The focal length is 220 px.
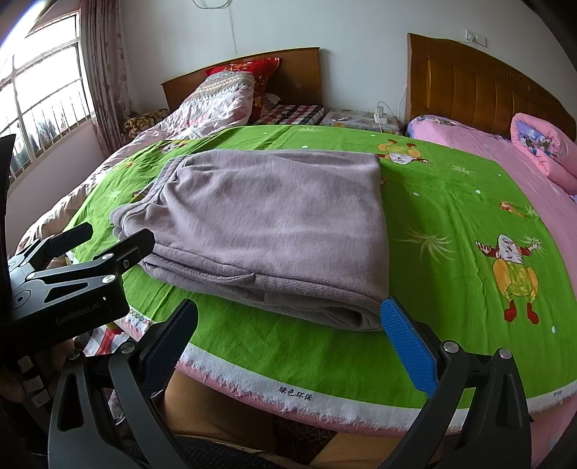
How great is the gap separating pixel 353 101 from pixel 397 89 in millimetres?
341

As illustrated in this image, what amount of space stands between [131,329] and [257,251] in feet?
0.539

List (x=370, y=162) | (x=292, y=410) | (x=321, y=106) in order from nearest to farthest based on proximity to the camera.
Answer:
(x=292, y=410), (x=370, y=162), (x=321, y=106)

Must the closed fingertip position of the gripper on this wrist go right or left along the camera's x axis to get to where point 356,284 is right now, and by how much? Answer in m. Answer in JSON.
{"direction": "right", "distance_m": 0.043}

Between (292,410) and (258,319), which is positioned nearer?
(292,410)

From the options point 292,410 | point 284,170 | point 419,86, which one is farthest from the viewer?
point 419,86

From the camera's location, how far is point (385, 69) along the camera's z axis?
1085mm

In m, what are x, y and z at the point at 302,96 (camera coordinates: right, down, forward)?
(0.085, -1.049, 1.390)

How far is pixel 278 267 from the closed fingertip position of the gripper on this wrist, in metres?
0.033

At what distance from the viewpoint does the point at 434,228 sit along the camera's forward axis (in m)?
0.242

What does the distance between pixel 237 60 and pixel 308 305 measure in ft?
6.103

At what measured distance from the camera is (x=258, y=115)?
1.215m

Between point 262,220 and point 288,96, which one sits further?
point 288,96

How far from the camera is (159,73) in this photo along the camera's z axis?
1.413 metres

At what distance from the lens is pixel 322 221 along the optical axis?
0.200 meters

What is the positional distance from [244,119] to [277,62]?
2.071 feet

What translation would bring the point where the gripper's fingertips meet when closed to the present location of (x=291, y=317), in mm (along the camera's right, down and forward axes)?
(-1, 29, 52)

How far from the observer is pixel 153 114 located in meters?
1.557

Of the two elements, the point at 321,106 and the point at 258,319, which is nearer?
the point at 258,319

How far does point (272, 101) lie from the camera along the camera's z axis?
1.360 metres

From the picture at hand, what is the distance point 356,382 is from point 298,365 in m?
0.046

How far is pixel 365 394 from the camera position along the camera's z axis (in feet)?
0.421

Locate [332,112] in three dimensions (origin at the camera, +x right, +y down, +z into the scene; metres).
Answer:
(0.284, -0.882, 1.342)

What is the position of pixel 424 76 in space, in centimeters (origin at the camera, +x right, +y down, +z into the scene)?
(85.3, -104.2, 93.7)

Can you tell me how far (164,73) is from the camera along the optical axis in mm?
1412

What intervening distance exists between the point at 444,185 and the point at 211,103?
1354 mm

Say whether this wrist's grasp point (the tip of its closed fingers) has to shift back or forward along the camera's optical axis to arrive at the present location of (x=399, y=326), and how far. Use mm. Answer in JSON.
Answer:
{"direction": "back", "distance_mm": 42}
